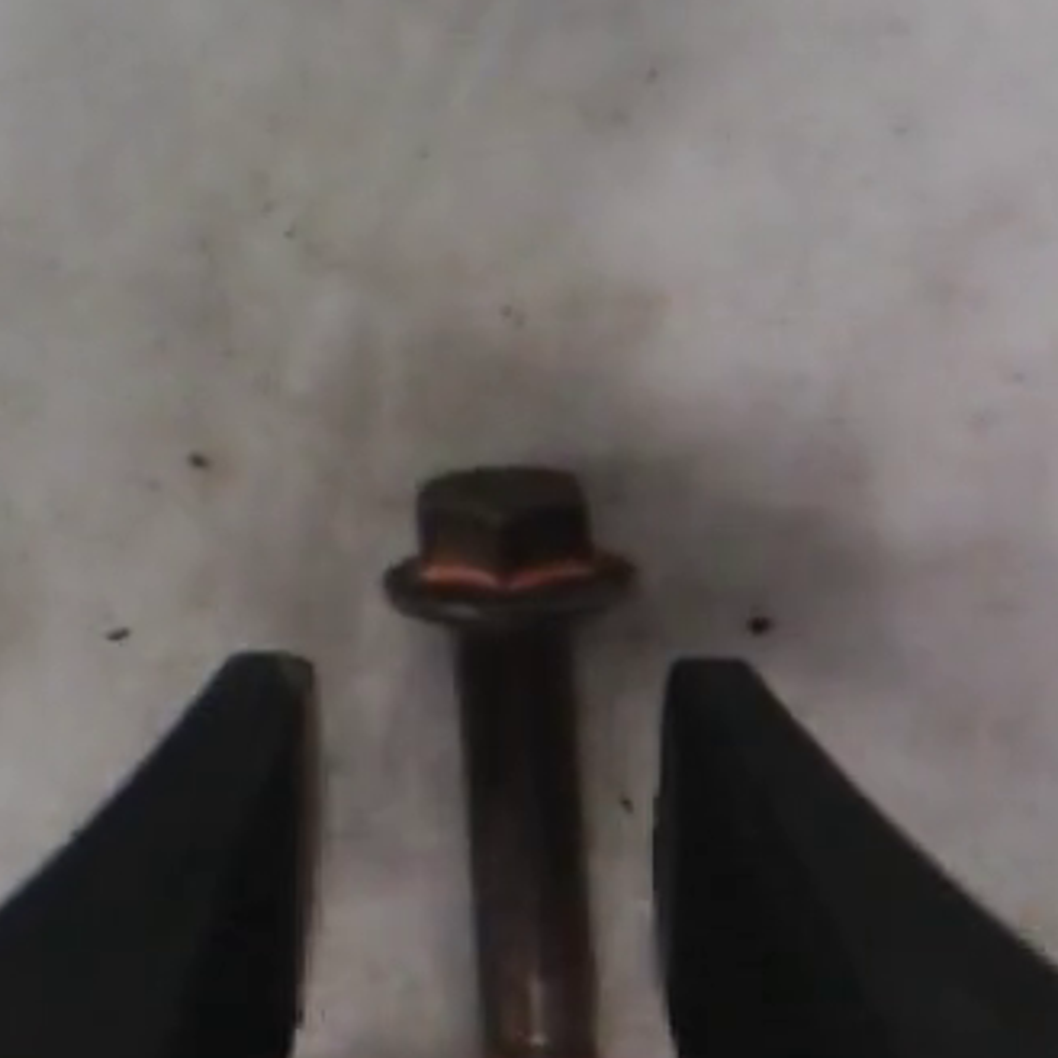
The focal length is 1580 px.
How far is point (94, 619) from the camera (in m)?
0.14
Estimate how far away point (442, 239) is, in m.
0.14
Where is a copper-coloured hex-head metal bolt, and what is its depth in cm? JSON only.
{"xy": [506, 570], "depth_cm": 12.8}
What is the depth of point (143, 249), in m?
0.14
